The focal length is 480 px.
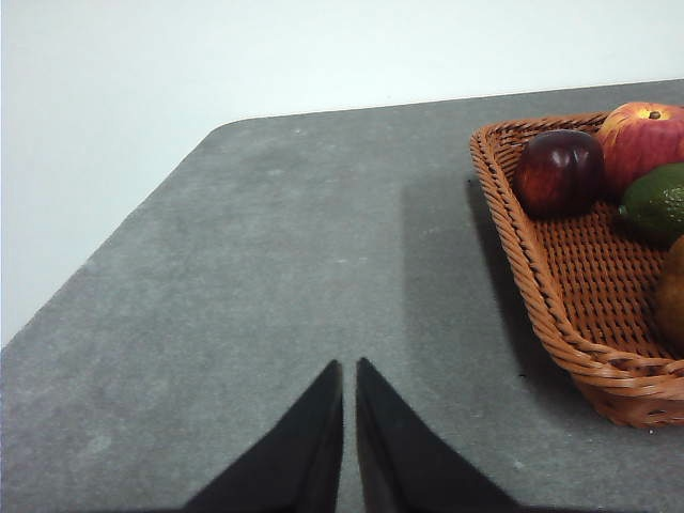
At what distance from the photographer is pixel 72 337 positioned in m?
0.341

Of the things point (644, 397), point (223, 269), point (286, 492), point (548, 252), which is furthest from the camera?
point (223, 269)

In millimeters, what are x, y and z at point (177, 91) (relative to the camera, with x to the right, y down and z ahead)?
(-258, -249, 731)

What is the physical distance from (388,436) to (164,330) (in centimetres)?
28.5

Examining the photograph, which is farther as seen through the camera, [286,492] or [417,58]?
[417,58]

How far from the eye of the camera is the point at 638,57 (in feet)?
2.192

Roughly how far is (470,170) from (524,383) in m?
0.283

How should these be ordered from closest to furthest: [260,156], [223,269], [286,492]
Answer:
[286,492], [223,269], [260,156]

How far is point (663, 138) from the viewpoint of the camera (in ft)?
1.086

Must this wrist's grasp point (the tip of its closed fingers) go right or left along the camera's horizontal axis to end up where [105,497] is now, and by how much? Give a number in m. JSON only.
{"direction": "left", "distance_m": 0.118}

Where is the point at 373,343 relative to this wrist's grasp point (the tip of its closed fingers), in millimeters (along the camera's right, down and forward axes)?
(13, 24, 177)

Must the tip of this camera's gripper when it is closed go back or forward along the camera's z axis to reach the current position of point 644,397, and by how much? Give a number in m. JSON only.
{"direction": "forward", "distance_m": 0.060}

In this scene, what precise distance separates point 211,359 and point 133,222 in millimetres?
242

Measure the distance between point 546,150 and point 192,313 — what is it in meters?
0.278

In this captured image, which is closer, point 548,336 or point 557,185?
point 548,336

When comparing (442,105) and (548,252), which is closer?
(548,252)

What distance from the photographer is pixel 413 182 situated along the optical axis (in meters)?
0.490

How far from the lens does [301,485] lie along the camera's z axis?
2.87 inches

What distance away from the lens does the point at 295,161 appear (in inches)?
22.76

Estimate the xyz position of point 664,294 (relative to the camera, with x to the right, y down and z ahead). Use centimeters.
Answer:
(16.1, 1.9, 25.0)

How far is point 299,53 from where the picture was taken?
0.692 metres

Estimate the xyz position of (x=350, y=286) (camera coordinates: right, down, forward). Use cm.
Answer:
(0.0, 2.2, 35.3)

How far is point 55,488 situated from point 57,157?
0.697 meters

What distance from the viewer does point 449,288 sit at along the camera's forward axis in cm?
33.8

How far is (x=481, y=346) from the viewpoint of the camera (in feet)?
0.944

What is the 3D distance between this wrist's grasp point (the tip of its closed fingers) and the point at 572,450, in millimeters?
157

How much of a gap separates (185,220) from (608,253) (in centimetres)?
36.7
